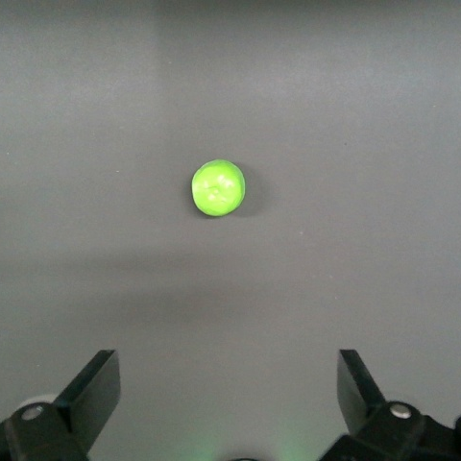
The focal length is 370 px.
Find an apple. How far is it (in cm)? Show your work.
Location: (218, 187)
Opposite edges: (218, 159), (218, 216)
Apparent size = 216 − 159 = 57 px
True size ≈ 7.8 cm
Depth = focal length × true size ÷ apparent size = 370 × 7.8 ÷ 57 = 50.6 cm
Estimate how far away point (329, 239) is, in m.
0.579
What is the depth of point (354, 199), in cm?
56.3
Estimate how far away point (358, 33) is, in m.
0.506
